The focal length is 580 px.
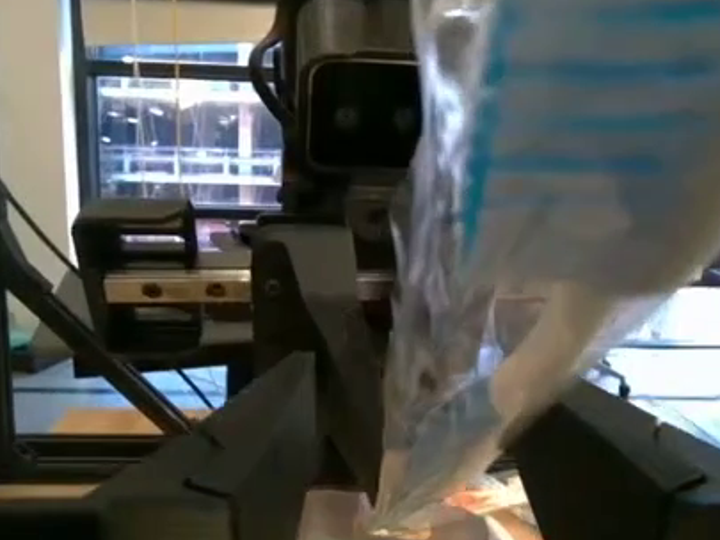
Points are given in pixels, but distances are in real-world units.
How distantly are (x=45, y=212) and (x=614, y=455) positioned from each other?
3575 mm

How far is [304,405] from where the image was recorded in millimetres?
88

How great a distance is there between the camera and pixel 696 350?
370.6 cm

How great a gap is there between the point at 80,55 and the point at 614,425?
3.758 m

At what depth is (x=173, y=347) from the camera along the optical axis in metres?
0.203

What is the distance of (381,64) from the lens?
178mm

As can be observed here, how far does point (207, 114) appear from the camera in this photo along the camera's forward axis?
11.164 ft

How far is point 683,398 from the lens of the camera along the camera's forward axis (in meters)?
3.239

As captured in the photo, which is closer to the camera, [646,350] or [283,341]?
[283,341]

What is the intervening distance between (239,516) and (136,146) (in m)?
3.673

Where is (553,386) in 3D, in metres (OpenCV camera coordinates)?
(0.027, 0.016, 0.080)

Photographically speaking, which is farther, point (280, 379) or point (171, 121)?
point (171, 121)

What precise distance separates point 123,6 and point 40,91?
2.232 ft

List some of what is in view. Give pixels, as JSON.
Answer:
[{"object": "wrapped toothbrush", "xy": [495, 219]}]

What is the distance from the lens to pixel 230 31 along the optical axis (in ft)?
10.772

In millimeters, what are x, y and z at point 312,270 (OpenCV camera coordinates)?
(-14, 0, 169)

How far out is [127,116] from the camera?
3.365m

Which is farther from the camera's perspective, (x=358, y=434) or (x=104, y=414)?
(x=104, y=414)
